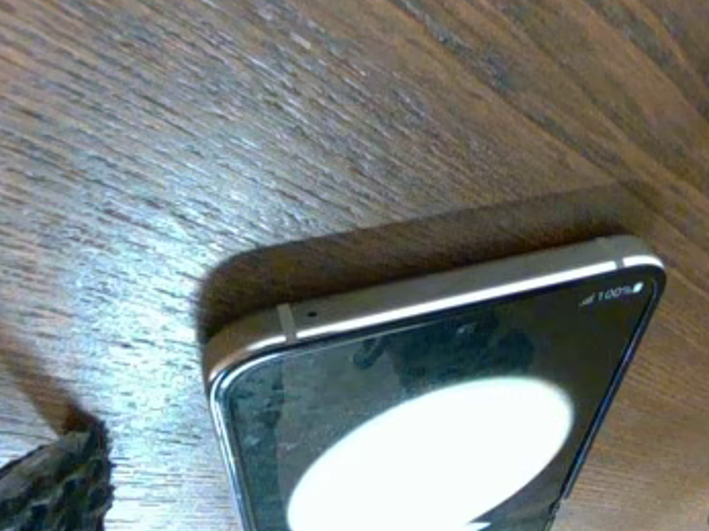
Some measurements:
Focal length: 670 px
How do I get my jaws over to the phone located at 409,395? Need all three directions.
left by 0.1 in, up by 0.2 in and forward by 0.4 in

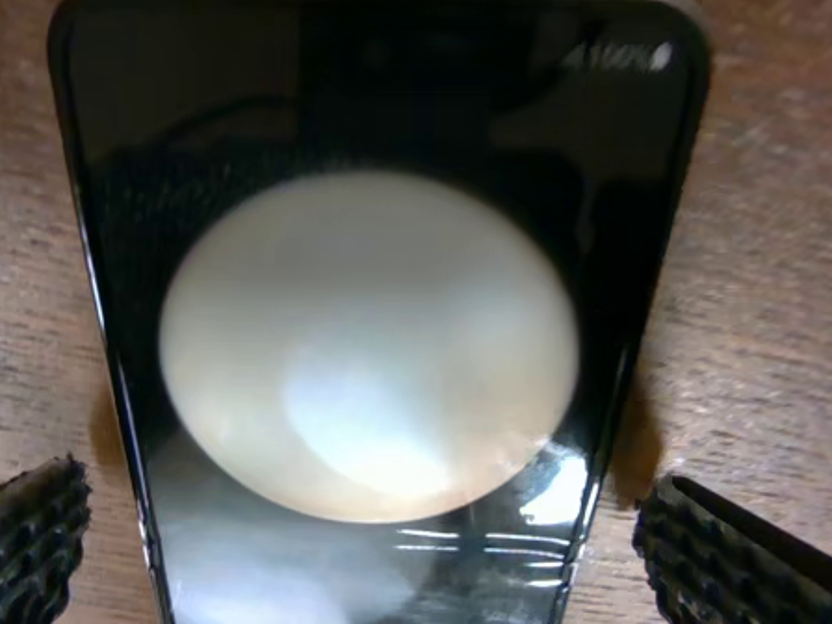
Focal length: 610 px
How do I get my jaws over to the phone located at 249,82? Need all three directions.
left by 0.5 in, up by 2.5 in and back by 0.1 in

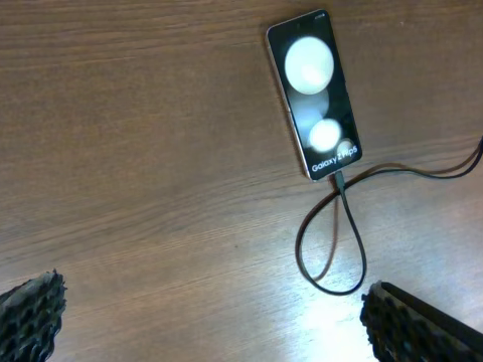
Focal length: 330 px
How do I get my jaws over to the phone located at 302,45? Need all three directions.
right by 3.2 in, up by 2.0 in and forward by 10.9 in

